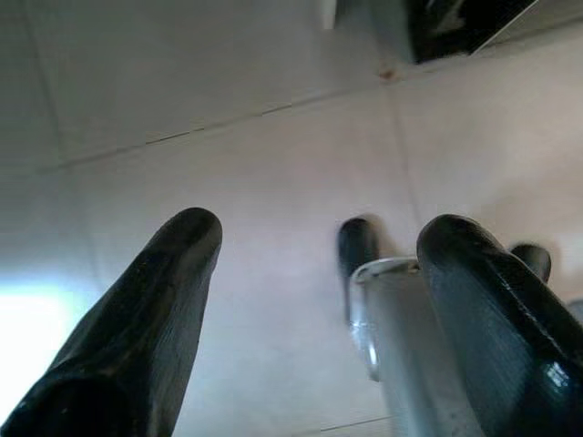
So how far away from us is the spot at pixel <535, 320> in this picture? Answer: Along the camera's viewing axis, the spot at pixel <535, 320> is 6.1 cm out.
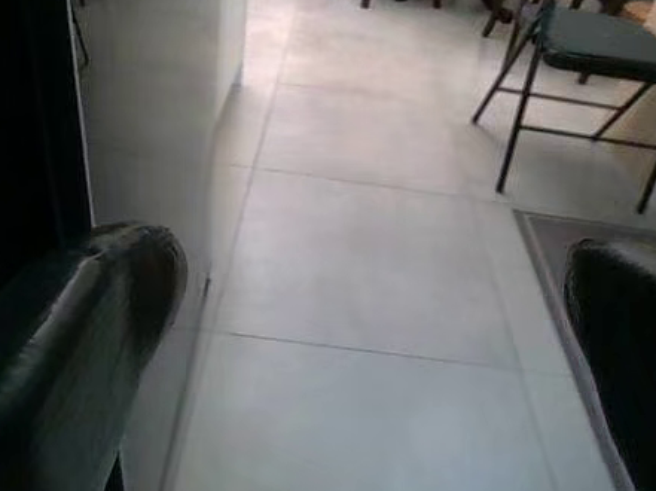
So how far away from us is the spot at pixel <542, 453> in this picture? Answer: Along the camera's viewing axis, the spot at pixel <542, 453> is 98.7 cm out.
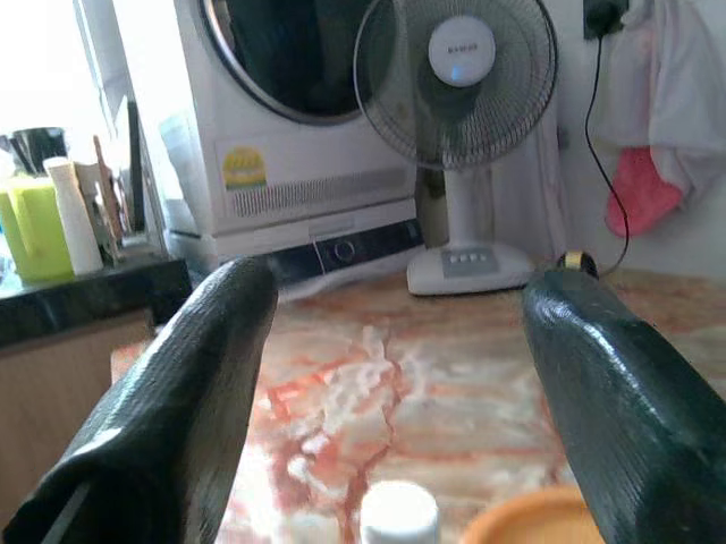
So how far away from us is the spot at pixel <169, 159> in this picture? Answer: Along the camera's viewing axis, the spot at pixel <169, 159> is 110.9 cm out.
